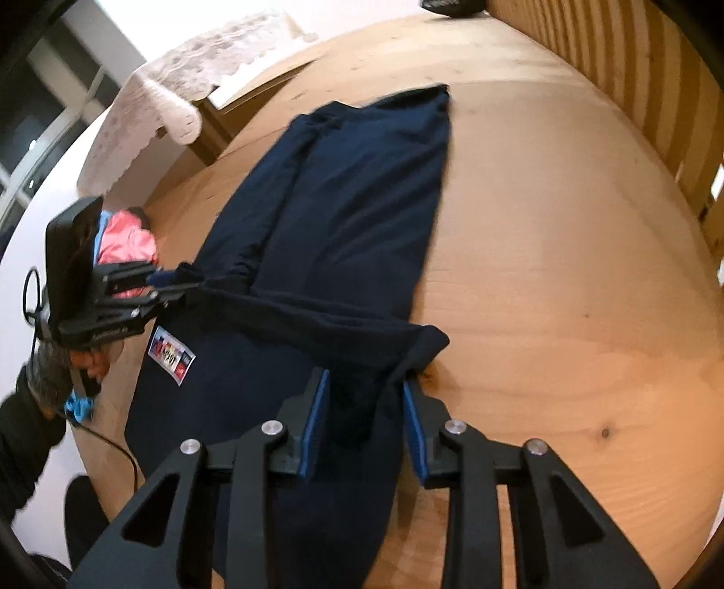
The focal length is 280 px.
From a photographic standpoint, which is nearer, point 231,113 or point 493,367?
point 493,367

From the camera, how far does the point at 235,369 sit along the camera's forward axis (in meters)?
0.17

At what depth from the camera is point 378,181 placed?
197 millimetres

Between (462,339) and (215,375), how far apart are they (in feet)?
0.53

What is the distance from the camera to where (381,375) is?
0.447ft

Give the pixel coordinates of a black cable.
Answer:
[32, 290]

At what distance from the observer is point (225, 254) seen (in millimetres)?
227

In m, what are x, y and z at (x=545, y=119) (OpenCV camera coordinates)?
(0.181, -0.183, 0.187)

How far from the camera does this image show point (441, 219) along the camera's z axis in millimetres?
173

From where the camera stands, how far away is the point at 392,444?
4.78 inches

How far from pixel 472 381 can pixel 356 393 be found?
0.06 meters

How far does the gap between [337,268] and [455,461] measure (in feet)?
0.43

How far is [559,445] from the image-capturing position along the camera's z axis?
9.3 centimetres

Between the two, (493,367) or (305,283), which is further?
(305,283)

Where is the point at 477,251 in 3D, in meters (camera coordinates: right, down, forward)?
(0.068, -0.031, 0.154)

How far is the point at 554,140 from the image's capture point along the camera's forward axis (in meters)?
0.17

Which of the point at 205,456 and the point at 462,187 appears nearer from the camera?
the point at 205,456

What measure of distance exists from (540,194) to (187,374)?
294 millimetres
